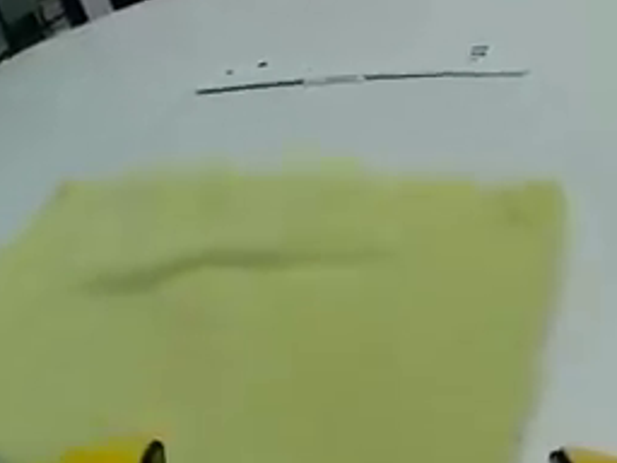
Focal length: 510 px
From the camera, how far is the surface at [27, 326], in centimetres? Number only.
25.6
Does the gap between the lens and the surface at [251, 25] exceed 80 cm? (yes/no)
no
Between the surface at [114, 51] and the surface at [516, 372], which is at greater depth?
surface at [114, 51]
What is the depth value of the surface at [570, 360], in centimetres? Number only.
15.0
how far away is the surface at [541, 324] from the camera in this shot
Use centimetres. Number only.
16.5
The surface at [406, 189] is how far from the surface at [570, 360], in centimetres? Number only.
12.2
